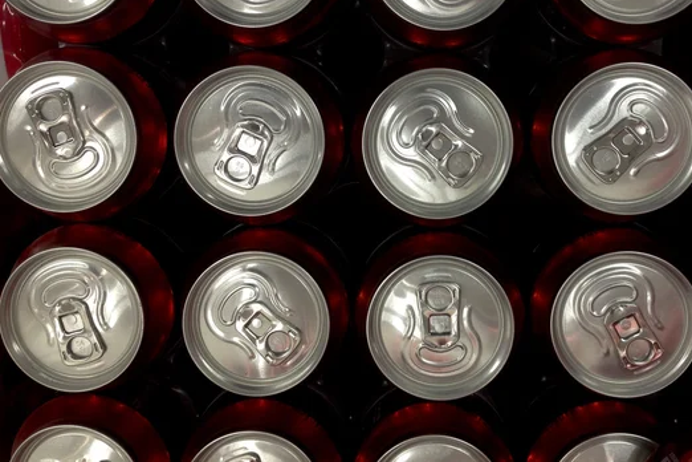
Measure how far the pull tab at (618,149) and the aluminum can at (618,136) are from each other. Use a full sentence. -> The real-world distance between the pull tab at (618,149) and the aluminum can at (618,136) is approximately 5 mm.
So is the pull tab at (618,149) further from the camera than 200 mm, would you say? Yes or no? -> yes
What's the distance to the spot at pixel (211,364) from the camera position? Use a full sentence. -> Relative to the camera, the spot at pixel (211,364) sits at a depth of 353 mm.
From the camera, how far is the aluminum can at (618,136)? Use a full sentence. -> Relative to the camera, the aluminum can at (618,136) sits at a depth of 342 mm.
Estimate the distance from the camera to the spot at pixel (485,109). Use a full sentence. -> The camera sees the spot at pixel (485,109) at a depth of 346 mm.
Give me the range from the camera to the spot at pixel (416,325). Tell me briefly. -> The depth of the spot at pixel (416,325) is 349 mm.
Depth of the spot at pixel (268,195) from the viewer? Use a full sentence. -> Seen from the camera, the spot at pixel (268,195) lies at a depth of 346 mm.
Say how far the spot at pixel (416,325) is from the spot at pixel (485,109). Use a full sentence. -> distance from the spot at pixel (416,325) to the spot at pixel (485,109) is roughly 83 mm
